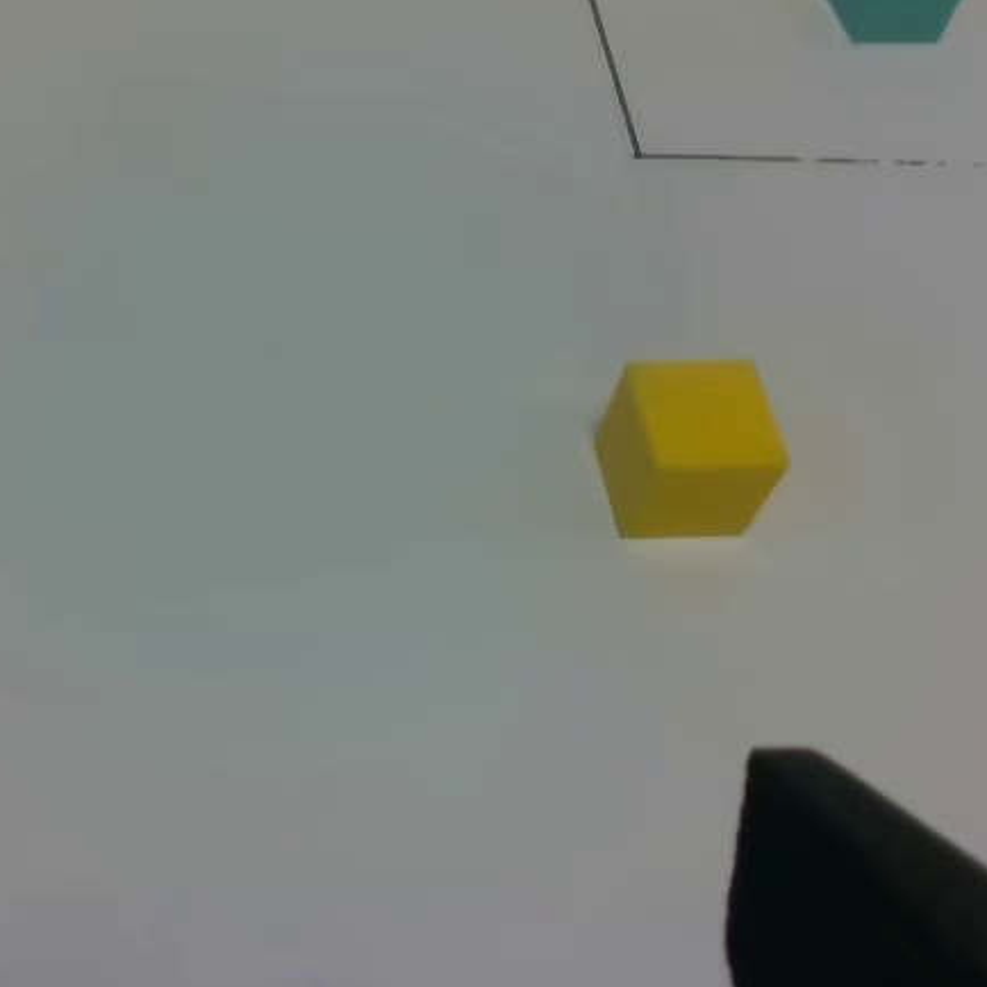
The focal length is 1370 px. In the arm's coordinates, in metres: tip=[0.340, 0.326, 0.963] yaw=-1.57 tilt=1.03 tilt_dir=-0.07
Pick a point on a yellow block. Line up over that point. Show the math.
Yellow block: at (690, 446)
Going straight down, the gripper lands: below the image
Error right in the image ~ 0.119 m
Error up in the image ~ 0.161 m
Image right, in the arm's axes = (cos(yaw), sin(yaw)) = (cos(-1.57), sin(-1.57)) = (0.001, -1.000)
Image up, in the arm's axes = (-sin(yaw), cos(yaw)) = (1.000, 0.001)
Move = error right * image right + error up * image up = 0.119 * (0.001, -1.000) + 0.161 * (1.000, 0.001) = (0.161, -0.119) m
New position = tip + move = (0.340, 0.326) + (0.161, -0.119) = (0.501, 0.207) m
Distance to move = sqrt(0.161**2 + (-0.119)**2) = 0.200 m
Lined up already (within 0.02 m)? 0.200 >= 0.02, so no
